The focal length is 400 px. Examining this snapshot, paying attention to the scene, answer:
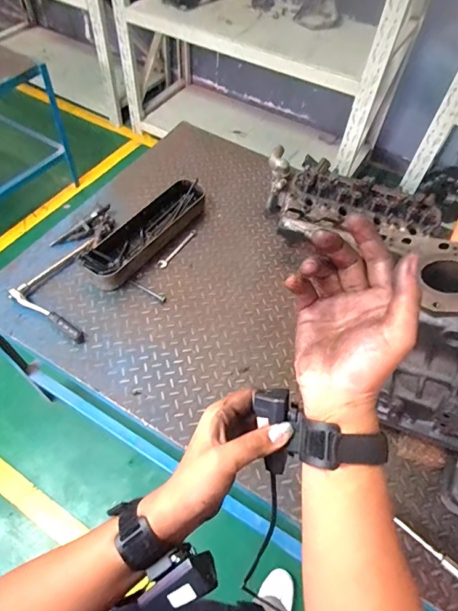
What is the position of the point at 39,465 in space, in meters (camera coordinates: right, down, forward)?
(-0.715, 0.605, 1.465)

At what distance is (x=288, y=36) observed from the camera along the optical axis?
1826 millimetres

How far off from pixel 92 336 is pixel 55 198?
1.318m

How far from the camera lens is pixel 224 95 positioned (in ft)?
7.718

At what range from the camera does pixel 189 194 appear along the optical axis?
120.8 centimetres

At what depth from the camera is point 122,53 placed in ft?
6.171

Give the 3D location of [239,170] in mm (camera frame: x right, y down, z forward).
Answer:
(36, -462, 1364)

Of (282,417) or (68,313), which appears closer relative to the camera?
(282,417)

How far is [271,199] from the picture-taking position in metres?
1.236

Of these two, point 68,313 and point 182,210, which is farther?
point 182,210

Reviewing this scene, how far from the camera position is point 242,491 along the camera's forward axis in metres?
0.803

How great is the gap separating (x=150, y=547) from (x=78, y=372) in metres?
0.672

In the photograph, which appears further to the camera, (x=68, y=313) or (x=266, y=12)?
(x=266, y=12)

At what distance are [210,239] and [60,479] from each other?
1.047 meters

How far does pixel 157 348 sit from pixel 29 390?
0.859 meters

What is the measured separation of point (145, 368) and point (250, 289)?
374 millimetres

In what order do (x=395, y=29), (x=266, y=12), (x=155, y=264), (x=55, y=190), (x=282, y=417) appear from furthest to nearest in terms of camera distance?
(x=55, y=190)
(x=266, y=12)
(x=395, y=29)
(x=155, y=264)
(x=282, y=417)

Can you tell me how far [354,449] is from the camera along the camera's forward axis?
0.305 meters

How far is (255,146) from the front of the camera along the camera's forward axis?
228.2 cm

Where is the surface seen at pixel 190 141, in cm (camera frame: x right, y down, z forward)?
(-13.7, -57.7, 139.2)

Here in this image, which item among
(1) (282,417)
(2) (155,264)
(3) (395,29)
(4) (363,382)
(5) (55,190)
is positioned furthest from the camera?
(5) (55,190)

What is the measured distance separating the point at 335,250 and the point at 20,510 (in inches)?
56.08

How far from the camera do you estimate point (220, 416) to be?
36.4 centimetres
